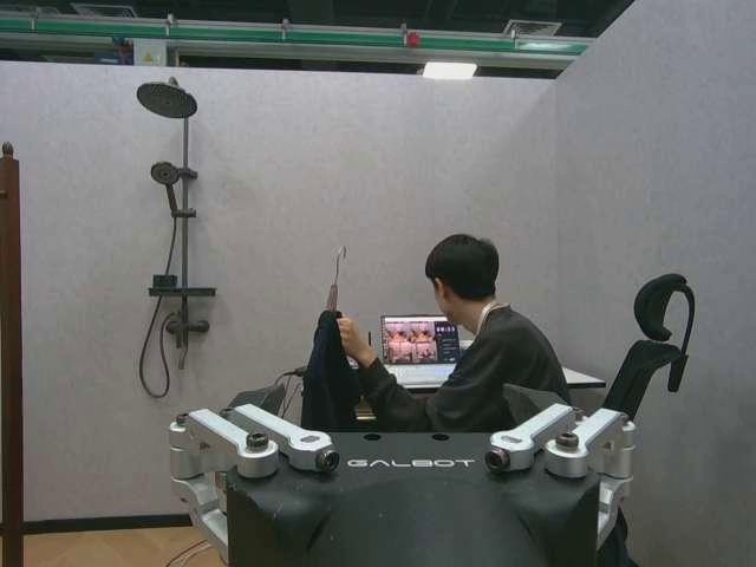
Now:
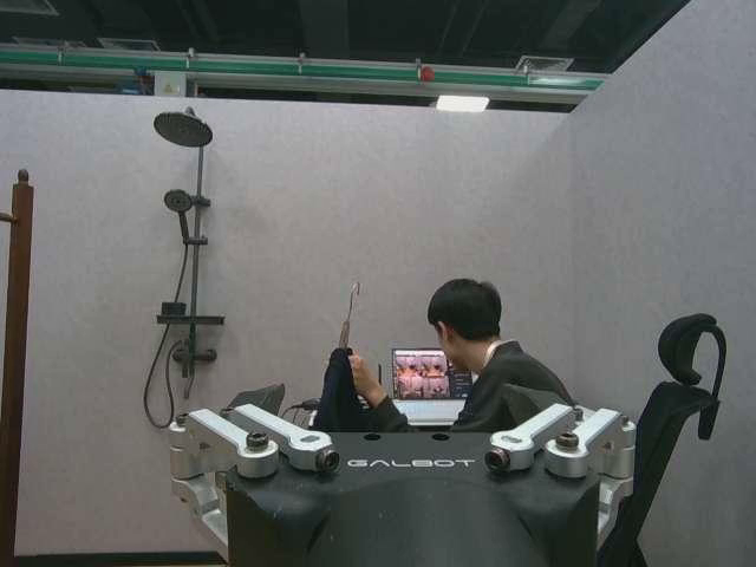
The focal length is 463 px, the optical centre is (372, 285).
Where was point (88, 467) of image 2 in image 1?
[87, 436]
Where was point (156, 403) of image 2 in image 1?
[151, 374]
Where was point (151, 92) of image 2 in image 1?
[131, 62]
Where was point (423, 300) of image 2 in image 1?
[411, 268]
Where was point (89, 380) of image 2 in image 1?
[84, 353]
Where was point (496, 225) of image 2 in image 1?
[482, 192]
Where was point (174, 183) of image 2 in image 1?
[160, 155]
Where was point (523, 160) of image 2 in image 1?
[509, 127]
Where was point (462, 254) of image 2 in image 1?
[449, 222]
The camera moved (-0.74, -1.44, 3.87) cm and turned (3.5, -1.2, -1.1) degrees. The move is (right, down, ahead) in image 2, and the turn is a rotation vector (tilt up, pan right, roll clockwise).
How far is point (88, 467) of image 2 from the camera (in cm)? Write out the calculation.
In image 1: (87, 436)
Lens distortion: small
Without the rotation = (87, 436) rotated by (-3.5, 1.2, 1.1) degrees = (91, 460)
Disparity in y = 460 - 467 = -7 px, too small to triangulate
Estimated depth ~ 204.1 cm
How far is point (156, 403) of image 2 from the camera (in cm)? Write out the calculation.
In image 1: (151, 374)
Lens distortion: small
Without the rotation = (151, 374) rotated by (-3.5, 1.2, 1.1) degrees = (158, 398)
Disparity in y = 398 - 403 = -5 px, too small to triangulate
Estimated depth ~ 208.1 cm
